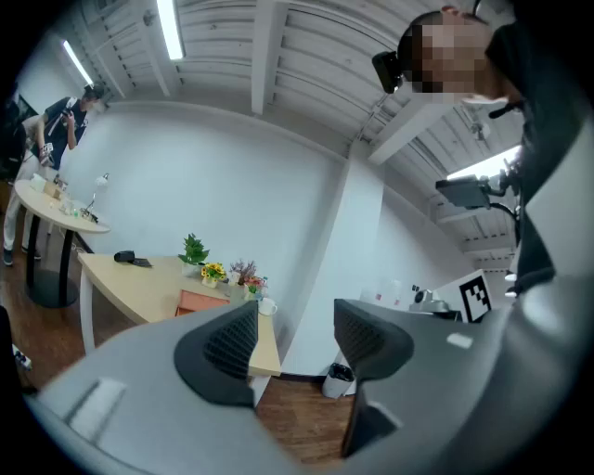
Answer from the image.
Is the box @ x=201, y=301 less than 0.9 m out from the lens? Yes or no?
Yes.

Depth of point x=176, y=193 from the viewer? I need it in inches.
Approximately 47.8 in.

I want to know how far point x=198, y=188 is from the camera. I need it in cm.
Approximately 127.4 cm.

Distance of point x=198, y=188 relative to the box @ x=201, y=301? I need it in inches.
Approximately 49.7 in.

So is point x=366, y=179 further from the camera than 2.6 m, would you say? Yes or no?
No.

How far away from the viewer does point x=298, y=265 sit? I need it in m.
Approximately 1.430 m.

